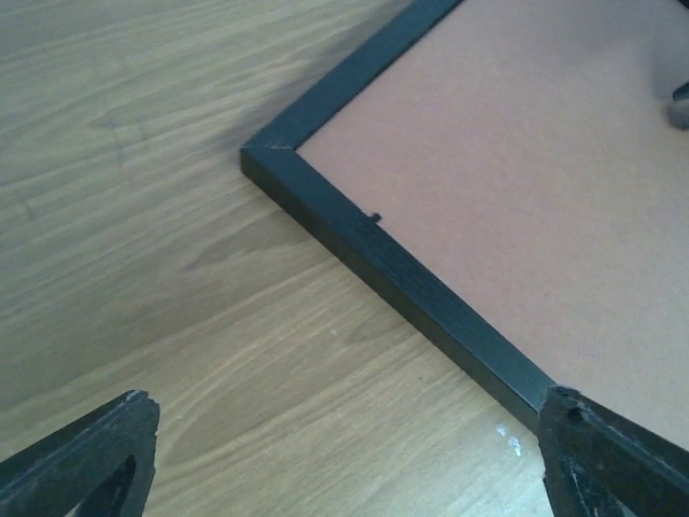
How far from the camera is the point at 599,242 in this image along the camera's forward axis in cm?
25.9

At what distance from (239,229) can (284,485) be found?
0.404ft

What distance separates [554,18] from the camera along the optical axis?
30.2 cm

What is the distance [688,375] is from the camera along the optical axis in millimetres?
244

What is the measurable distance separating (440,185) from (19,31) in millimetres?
243

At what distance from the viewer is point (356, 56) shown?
0.238 meters

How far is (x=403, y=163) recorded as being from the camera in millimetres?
246

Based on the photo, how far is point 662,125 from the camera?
29.5 centimetres

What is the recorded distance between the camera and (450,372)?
0.717 feet

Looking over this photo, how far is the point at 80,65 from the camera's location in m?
0.224

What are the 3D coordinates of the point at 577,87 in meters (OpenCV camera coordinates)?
(0.163, -0.122, 0.291)

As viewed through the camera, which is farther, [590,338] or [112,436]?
[590,338]

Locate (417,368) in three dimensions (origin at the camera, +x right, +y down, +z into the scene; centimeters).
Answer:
(3.8, 5.4, 21.6)

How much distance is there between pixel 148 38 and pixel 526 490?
1.038 ft

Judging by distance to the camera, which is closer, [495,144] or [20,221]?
[20,221]

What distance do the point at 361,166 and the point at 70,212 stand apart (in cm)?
14.9

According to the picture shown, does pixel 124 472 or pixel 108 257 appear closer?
pixel 124 472

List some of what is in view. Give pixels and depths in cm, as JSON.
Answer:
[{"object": "board", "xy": [518, 162], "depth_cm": 26.4}]
